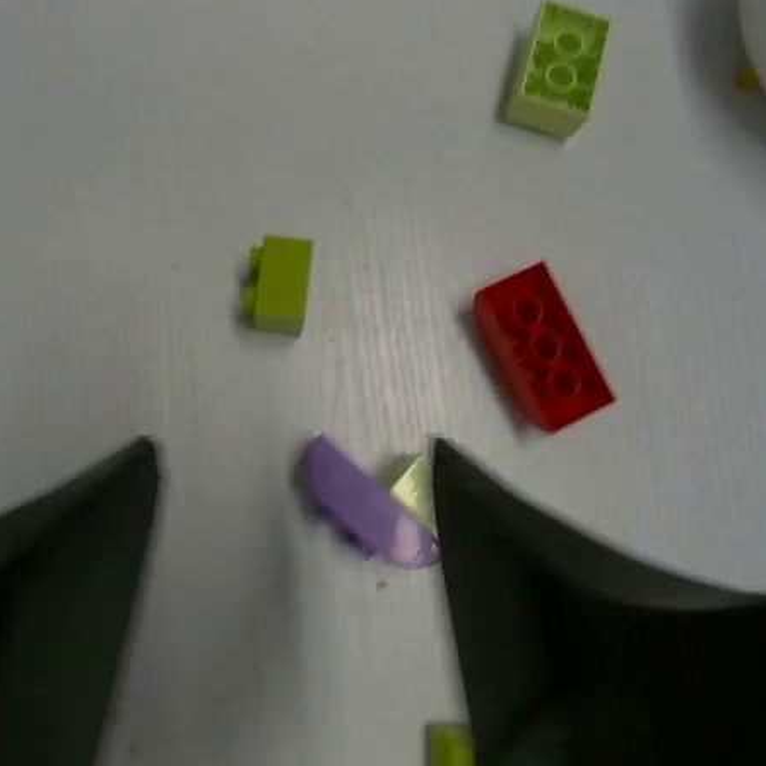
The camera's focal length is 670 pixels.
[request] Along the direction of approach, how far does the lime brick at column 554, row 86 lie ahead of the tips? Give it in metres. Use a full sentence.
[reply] Moving straight along its axis, the tool tip reaches the level of the lime brick at column 554, row 86 after 0.203 m.
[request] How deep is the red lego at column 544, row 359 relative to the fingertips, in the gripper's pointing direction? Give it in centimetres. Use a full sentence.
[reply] Along the tool axis, the red lego at column 544, row 359 sits beyond the tool tip by 9.3 cm.
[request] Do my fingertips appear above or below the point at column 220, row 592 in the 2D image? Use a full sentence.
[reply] The fingertips appear above the point at column 220, row 592 in the 2D image.
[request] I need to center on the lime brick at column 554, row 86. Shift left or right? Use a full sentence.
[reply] From the hand's current position, the lime brick at column 554, row 86 is to the right.
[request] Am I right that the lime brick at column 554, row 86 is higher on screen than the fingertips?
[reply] Yes.
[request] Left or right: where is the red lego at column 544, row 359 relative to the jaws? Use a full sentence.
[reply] Compared with the jaws, the red lego at column 544, row 359 is off to the right.
